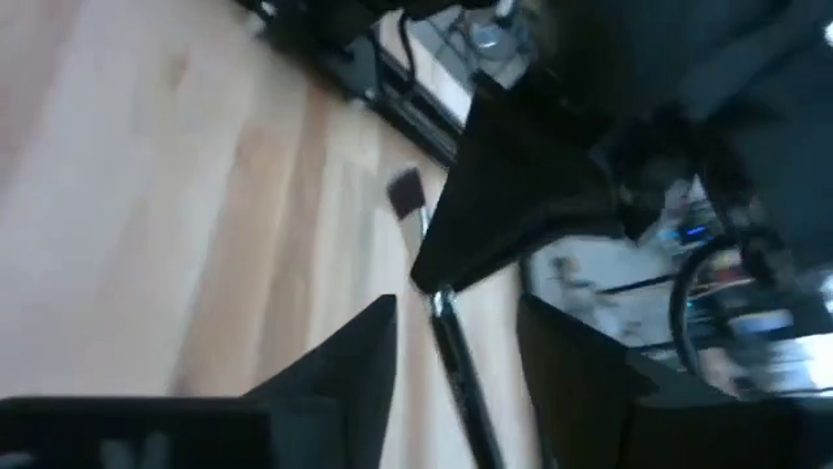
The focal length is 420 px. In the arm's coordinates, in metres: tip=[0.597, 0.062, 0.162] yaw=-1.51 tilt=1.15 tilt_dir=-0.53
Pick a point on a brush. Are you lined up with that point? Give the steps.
Brush: at (440, 300)
Spot straight below the gripper: (169, 378)
Offset right in the picture ≈ 0.027 m
Offset up in the picture ≈ 0.016 m
Picture right, in the arm's axes = (cos(yaw), sin(yaw)) = (cos(-1.51), sin(-1.51)) = (0.061, -0.998)
Picture up, in the arm's axes = (-sin(yaw), cos(yaw)) = (0.998, 0.061)
Move = offset right × picture right + offset up × picture up = 0.027 × (0.061, -0.998) + 0.016 × (0.998, 0.061) = (0.018, -0.026) m
Target = tip + move = (0.597, 0.062) + (0.018, -0.026) = (0.615, 0.036) m
Length of the move = √(0.018² + (-0.026)²) = 0.032 m
Lined up (within 0.02 m)? 0.032 ≥ 0.02, so no
